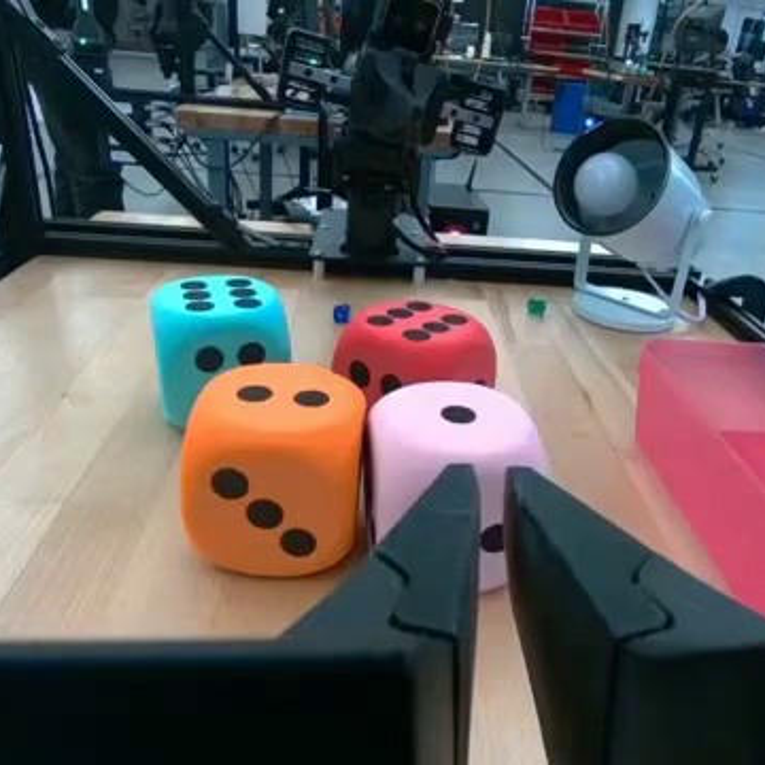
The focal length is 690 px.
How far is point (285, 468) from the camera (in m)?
0.30
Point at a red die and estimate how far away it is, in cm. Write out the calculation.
Pixel: (415, 341)
Edges: (335, 360), (488, 336)
Size in pixels = √((488 - 335)² + (360 - 336)²) = 155 px
True size ≈ 9.5 cm
Depth = focal length × true size / size in pixels = 690 × 9.5 / 155 = 42.3 cm
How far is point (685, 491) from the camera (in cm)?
40.7
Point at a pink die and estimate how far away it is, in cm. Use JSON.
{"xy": [443, 423], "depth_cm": 31.5}
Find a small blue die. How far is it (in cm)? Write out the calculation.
Pixel: (219, 326)
Edges: (155, 355), (288, 339)
Size in pixels = √((288 - 155)² + (355 - 339)²) = 134 px
True size ≈ 7.8 cm
Depth = focal length × true size / size in pixels = 690 × 7.8 / 134 = 40.2 cm
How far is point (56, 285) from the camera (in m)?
0.64
